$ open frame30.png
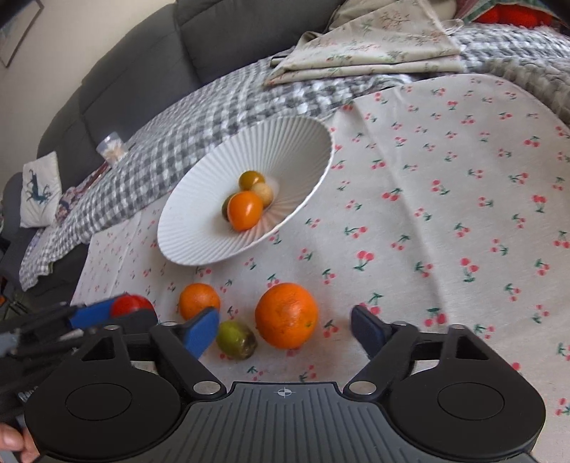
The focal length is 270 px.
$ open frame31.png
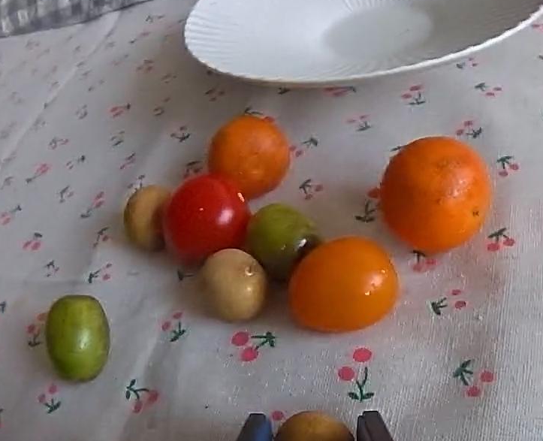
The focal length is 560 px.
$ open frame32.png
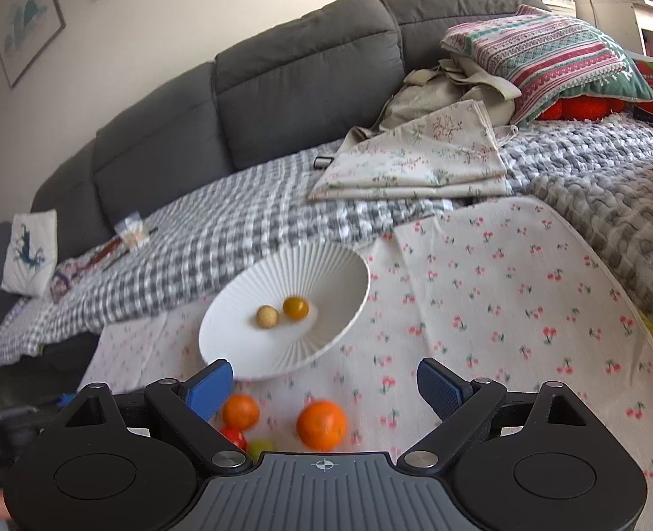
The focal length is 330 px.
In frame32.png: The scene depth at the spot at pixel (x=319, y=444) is twenty-three centimetres.
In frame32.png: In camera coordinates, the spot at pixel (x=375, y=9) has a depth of seventy-five centimetres.
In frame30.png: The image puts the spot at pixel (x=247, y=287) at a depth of twenty-three centimetres.
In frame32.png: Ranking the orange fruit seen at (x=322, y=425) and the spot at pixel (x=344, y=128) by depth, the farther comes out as the spot at pixel (x=344, y=128).
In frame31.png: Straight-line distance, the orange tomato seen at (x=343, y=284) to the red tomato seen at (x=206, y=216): seven centimetres.
